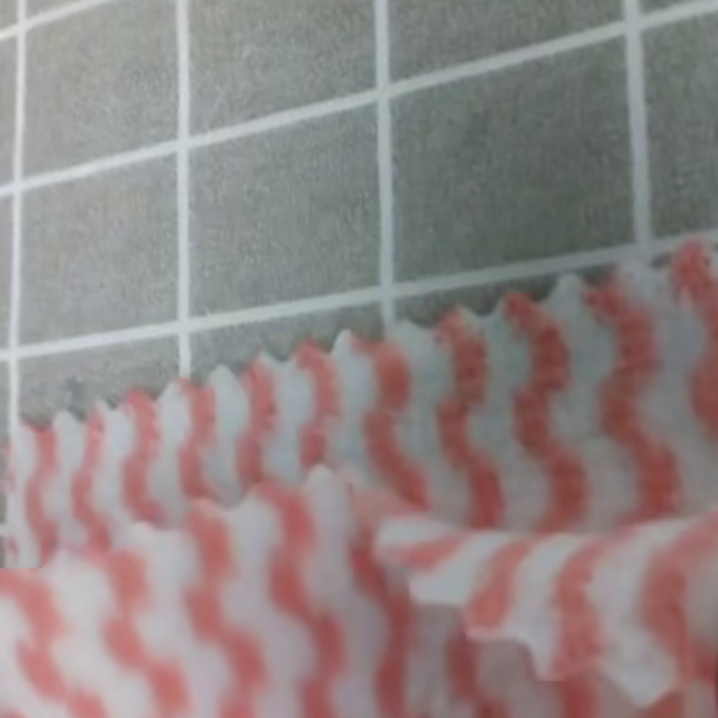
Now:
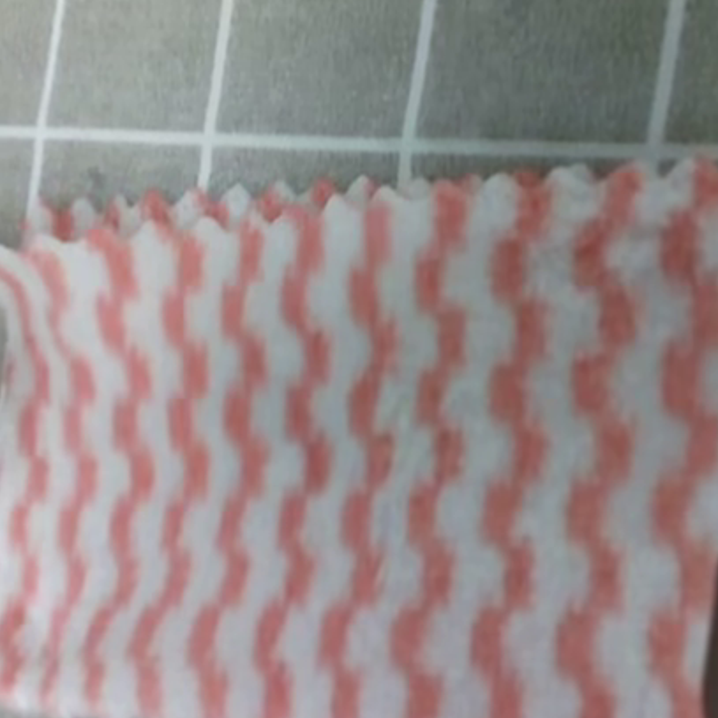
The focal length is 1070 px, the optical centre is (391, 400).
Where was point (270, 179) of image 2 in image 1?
[252, 352]
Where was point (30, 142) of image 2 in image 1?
[4, 364]
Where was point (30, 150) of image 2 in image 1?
[5, 373]
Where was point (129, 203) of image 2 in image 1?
[112, 406]
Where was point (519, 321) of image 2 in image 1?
[541, 451]
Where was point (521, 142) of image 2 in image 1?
[504, 265]
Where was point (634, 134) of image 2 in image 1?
[620, 236]
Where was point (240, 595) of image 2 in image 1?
out of view
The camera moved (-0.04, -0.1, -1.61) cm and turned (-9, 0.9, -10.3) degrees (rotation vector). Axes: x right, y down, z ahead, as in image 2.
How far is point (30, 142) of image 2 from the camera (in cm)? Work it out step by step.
Match in image 1: (4, 364)
Lens distortion: small
Corrected for the turn = (4, 364) rotated by (9, -0.9, 10.3) degrees = (4, 121)
Disparity in x = 4 - 30 = -26 px
Pixels from centre = 4 - 391 = -387 px
Depth = (focal length × move right - pixels from centre × move ahead) / disparity = (1070 × (-0.04) - (-387) × (-1.61)) / (-26) = (-42.8 - 623.07) / (-26) = -665.87 / (-26) = 25.6 cm
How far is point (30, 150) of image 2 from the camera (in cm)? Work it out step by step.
Match in image 1: (5, 373)
Lens distortion: small
Corrected for the turn = (5, 373) rotated by (9, -0.9, 10.3) degrees = (4, 130)
Disparity in x = 4 - 30 = -26 px
Pixels from centre = 4 - 391 = -387 px
Depth = (focal length × move right - pixels from centre × move ahead) / disparity = (1070 × (-0.04) - (-387) × (-1.61)) / (-26) = (-42.8 - 623.07) / (-26) = -665.87 / (-26) = 25.6 cm
